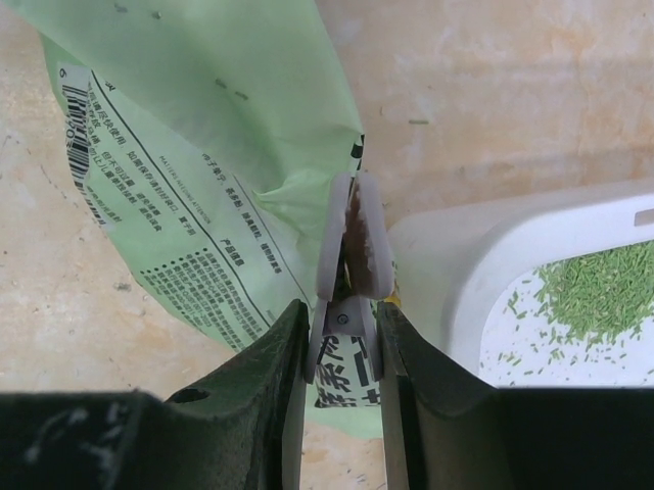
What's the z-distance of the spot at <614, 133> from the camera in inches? 13.6 in
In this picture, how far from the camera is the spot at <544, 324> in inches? 14.9 in
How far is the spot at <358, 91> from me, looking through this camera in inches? 11.0 in
